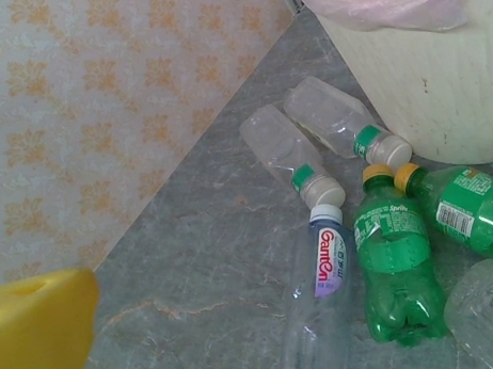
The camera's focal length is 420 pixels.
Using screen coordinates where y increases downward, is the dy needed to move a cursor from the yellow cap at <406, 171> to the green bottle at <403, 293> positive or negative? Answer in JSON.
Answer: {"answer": "positive"}
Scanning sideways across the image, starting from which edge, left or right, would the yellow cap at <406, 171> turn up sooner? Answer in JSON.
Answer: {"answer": "right"}
